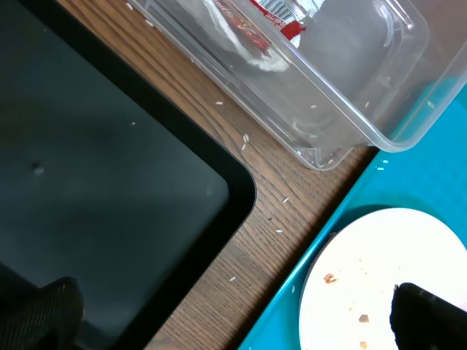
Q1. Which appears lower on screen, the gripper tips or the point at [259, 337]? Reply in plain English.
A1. In the picture, the point at [259, 337] appears lower than the gripper tips.

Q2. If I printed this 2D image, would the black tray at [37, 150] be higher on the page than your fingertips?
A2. Yes.

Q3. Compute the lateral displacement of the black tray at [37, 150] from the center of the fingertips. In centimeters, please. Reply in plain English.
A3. It comes to 14.4 cm left.

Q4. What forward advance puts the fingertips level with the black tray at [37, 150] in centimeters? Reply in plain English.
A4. The black tray at [37, 150] is 14.7 cm ahead.

